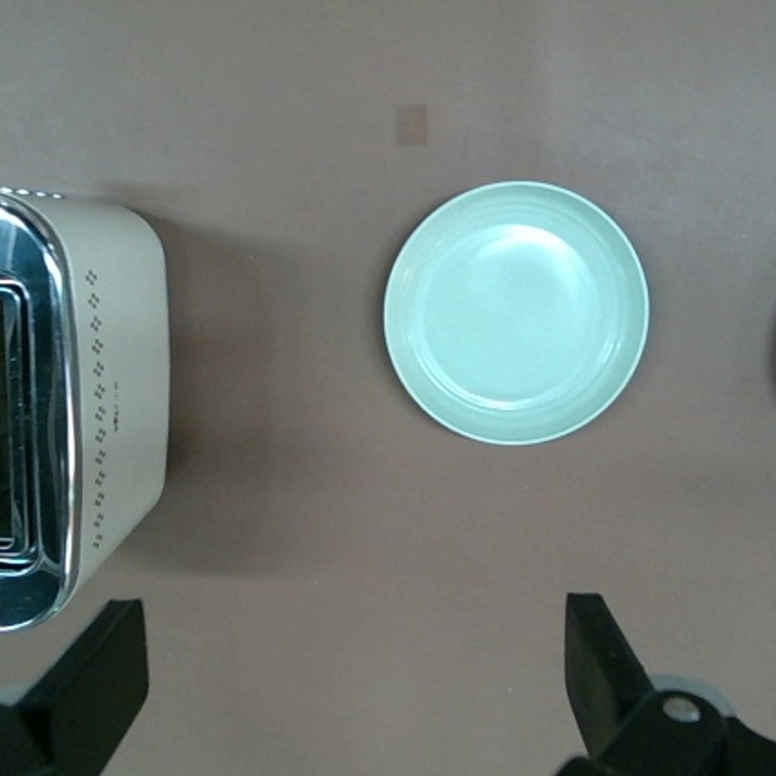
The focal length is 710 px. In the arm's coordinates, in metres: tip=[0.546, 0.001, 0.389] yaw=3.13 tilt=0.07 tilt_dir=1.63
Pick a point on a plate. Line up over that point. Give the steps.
Plate: at (515, 308)
Where the gripper would land: (388, 347)
Offset right in the picture ≈ 0.098 m
Offset up in the picture ≈ 0.024 m
Picture right, in the arm's axes = (cos(yaw), sin(yaw)) = (cos(3.13), sin(3.13)) = (-1.000, 0.012)
Picture up, in the arm's axes = (-sin(yaw), cos(yaw)) = (-0.012, -1.000)
Move = offset right * picture right + offset up * picture up = 0.098 * (-1.000, 0.012) + 0.024 * (-0.012, -1.000) = (-0.098, -0.023) m
Goal = tip + move = (0.546, 0.001) + (-0.098, -0.023) = (0.448, -0.022) m
Length of the move = sqrt((-0.098)^2 + (-0.023)^2) = 0.101 m
Lined up to begin with (within 0.02 m)? 0.101 >= 0.02, so no
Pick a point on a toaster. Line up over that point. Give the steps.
Toaster: at (26, 295)
Where the gripper would land: (388, 347)
Offset right in the picture ≈ -0.184 m
Offset up in the picture ≈ 0.058 m
Picture right, in the arm's axes = (cos(yaw), sin(yaw)) = (cos(3.13), sin(3.13)) = (-1.000, 0.012)
Picture up, in the arm's axes = (-sin(yaw), cos(yaw)) = (-0.012, -1.000)
Move = offset right * picture right + offset up * picture up = -0.184 * (-1.000, 0.012) + 0.058 * (-0.012, -1.000) = (0.183, -0.060) m
Goal = tip + move = (0.546, 0.001) + (0.183, -0.060) = (0.729, -0.059) m
Length of the move = sqrt(0.183^2 + (-0.060)^2) = 0.193 m
Lined up to begin with (within 0.02 m)? 0.193 >= 0.02, so no
